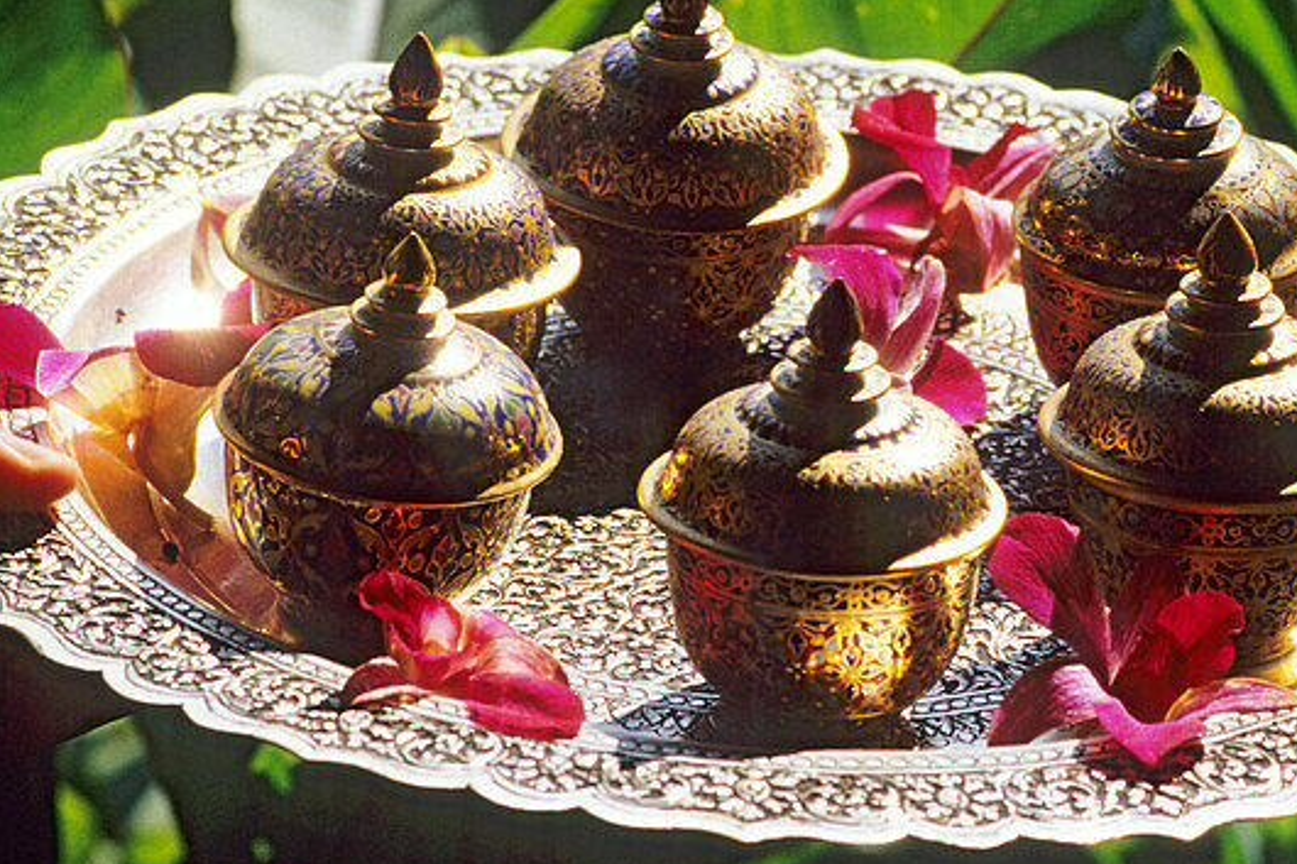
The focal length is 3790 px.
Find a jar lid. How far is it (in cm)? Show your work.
Location: (825, 466)
Opposite edges: (657, 456), (999, 490)
Size in the image = sqrt((999 - 657)**2 + (490 - 456)**2) = 344 px
True size ~ 7.2 cm
Distance from the camera = focal length * true size / size in the image = 3790 * 7.2 / 344 = 79.3 cm
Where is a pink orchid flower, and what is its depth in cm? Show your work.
Location: (128, 429)
Opposite edges: (8, 304), (277, 610)
Size in the image = sqrt((277 - 8)**2 + (610 - 304)**2) = 407 px
True size ~ 9.6 cm
Distance from the camera = focal length * true size / size in the image = 3790 * 9.6 / 407 = 89.4 cm
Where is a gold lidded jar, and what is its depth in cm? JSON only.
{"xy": [1222, 451], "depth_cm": 82.2}
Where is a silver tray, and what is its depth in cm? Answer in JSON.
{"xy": [595, 564], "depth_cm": 90.0}
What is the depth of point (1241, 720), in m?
0.796
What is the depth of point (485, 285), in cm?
88.0
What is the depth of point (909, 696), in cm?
82.3
